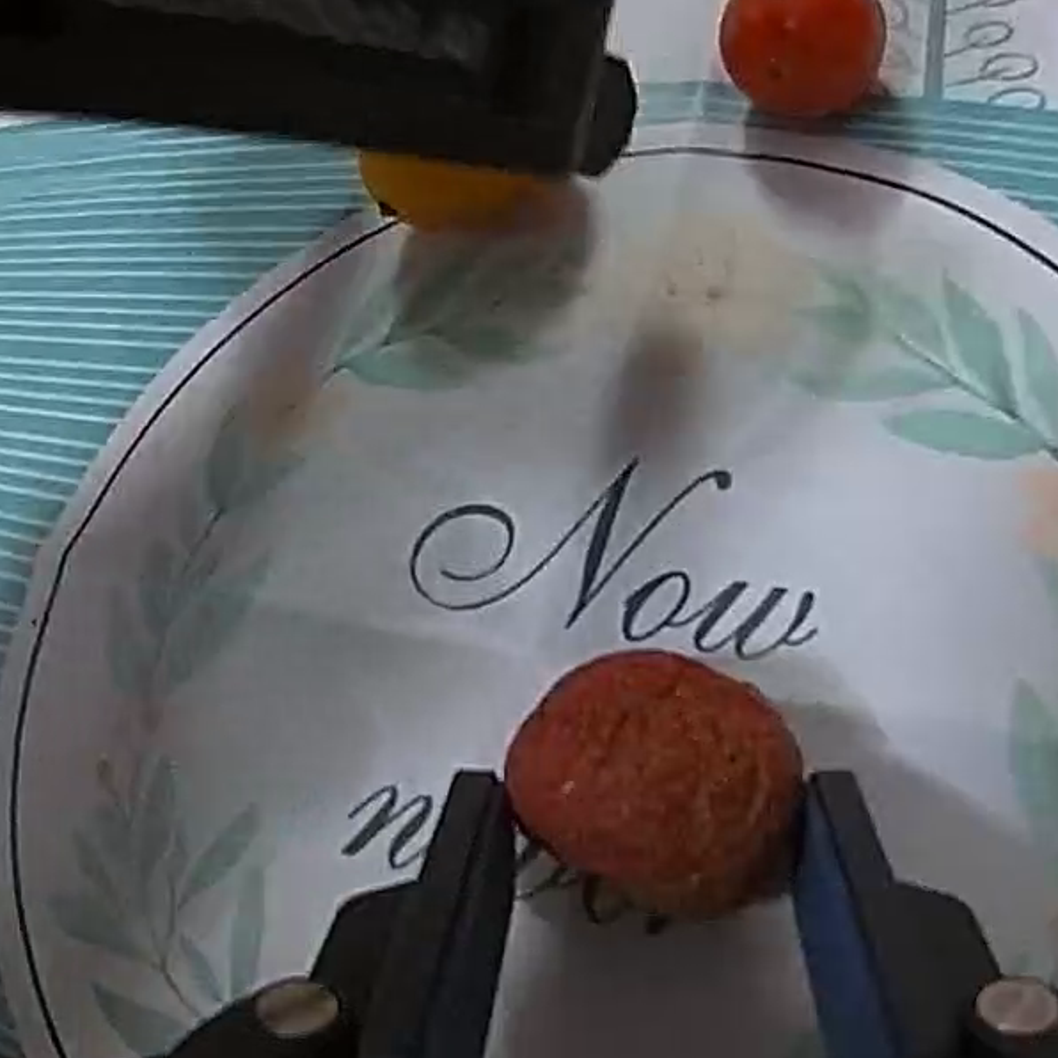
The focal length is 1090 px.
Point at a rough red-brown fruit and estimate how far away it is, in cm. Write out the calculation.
Pixel: (655, 808)
Endpoints: (531, 713), (786, 840)
Span in pixels = sqrt((786 - 531)**2 + (840 - 713)**2) = 285 px
Real span ~ 3.1 cm
Distance = focal length * real span / span in pixels = 1090 * 3.1 / 285 = 11.9 cm
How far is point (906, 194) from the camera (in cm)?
16.8
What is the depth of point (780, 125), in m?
0.180
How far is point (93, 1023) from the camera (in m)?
0.131
